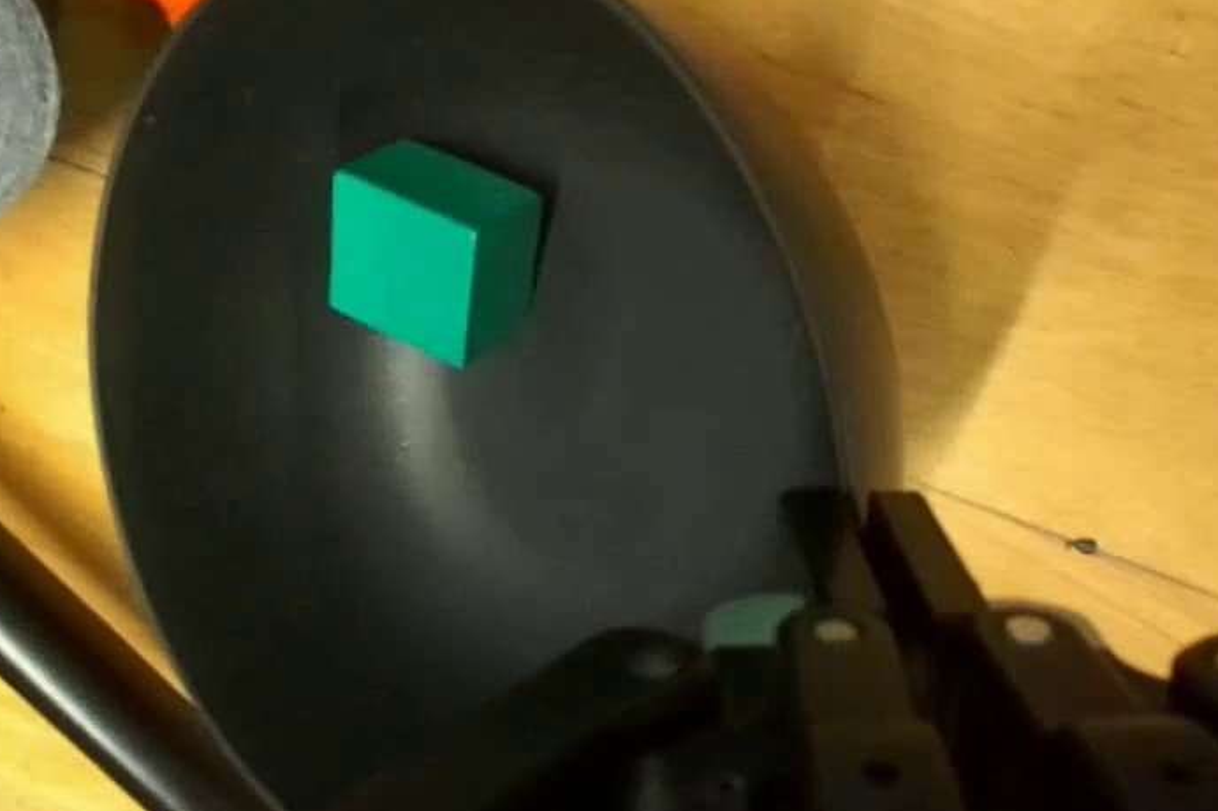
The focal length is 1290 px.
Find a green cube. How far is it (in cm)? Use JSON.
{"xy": [410, 261], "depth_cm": 23.3}
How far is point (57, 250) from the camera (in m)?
0.33
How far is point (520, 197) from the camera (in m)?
0.23
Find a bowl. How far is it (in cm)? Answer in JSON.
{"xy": [623, 437], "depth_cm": 24.8}
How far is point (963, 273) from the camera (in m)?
0.27
